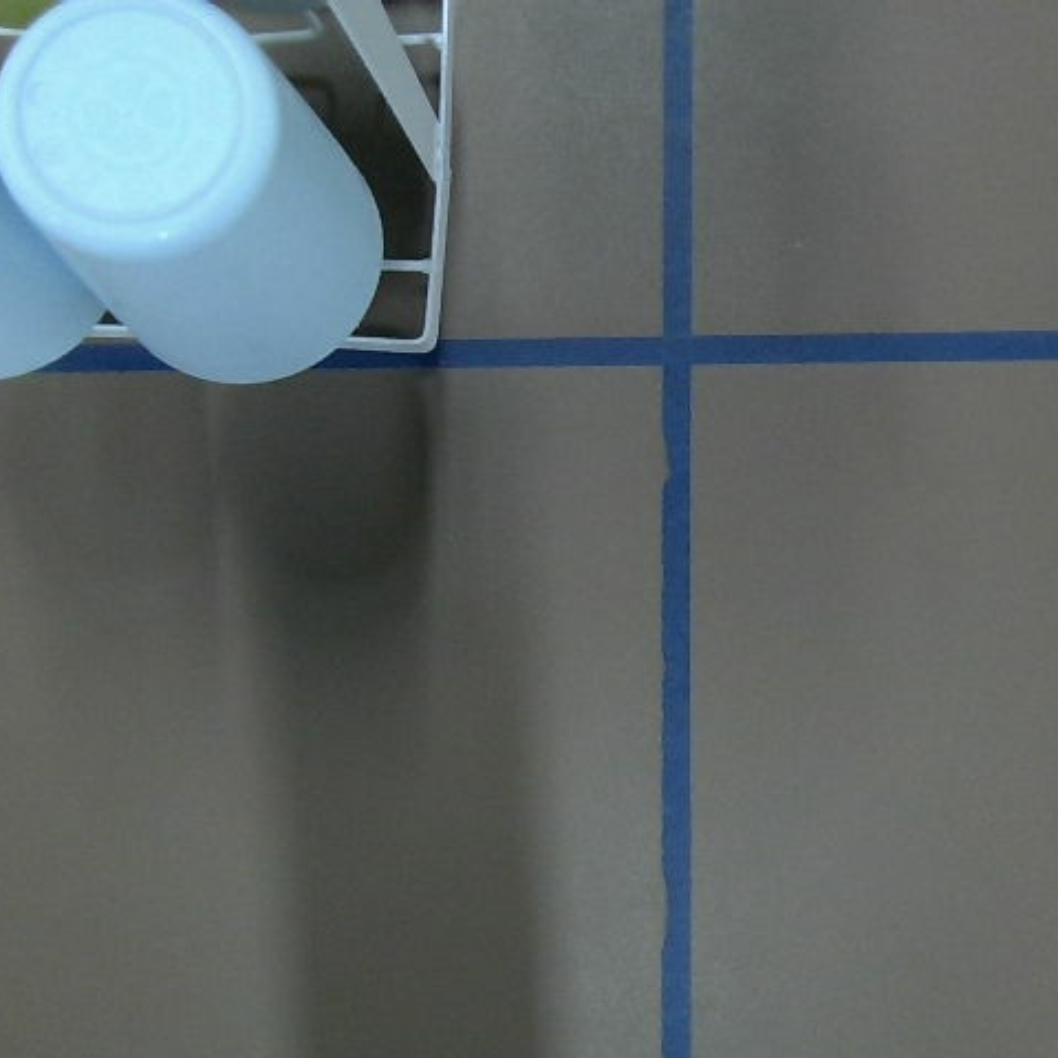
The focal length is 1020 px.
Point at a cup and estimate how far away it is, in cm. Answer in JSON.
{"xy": [164, 155], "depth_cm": 20.1}
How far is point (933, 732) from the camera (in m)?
0.34
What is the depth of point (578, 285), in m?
0.35
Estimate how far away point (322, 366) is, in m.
0.36
